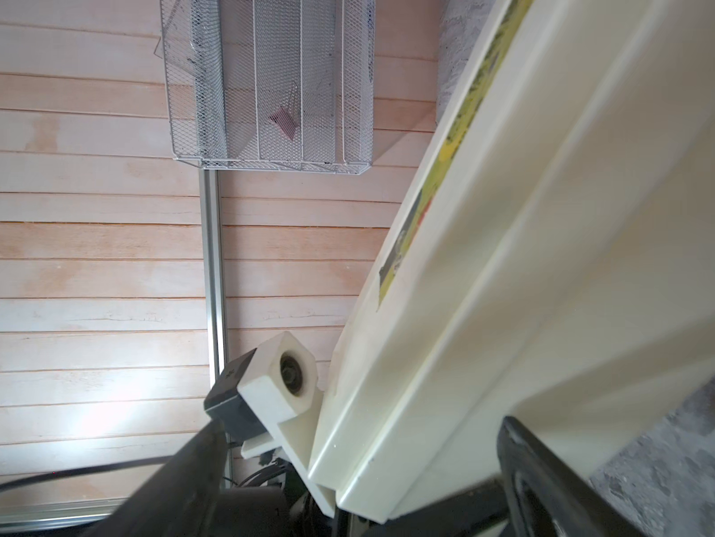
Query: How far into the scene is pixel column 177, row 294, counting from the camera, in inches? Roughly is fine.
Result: Roughly 25 in
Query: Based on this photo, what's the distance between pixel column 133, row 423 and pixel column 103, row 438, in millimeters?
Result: Roughly 72 mm
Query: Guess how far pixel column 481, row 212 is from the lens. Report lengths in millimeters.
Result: Roughly 70 mm
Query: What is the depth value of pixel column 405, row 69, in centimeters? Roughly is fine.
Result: Roughly 58 cm
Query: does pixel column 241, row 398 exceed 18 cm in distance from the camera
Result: No
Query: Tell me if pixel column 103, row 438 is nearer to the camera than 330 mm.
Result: No
